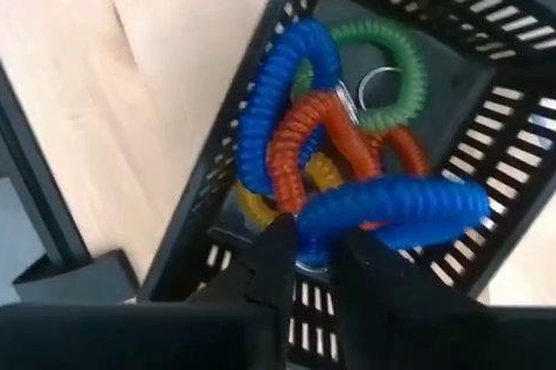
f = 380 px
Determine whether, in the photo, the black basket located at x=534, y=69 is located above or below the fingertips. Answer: above
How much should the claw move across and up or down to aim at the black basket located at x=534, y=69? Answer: right: 8 centimetres, up: 4 centimetres
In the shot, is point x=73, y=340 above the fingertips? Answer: no
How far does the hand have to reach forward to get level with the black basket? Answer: 5 centimetres
